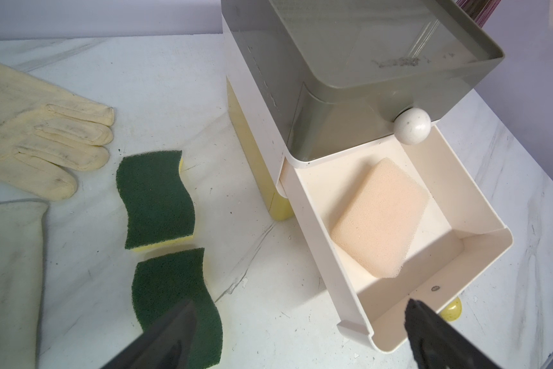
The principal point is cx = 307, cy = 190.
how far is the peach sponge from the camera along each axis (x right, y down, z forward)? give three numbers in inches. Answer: (3.3, 1.2, 9.1)
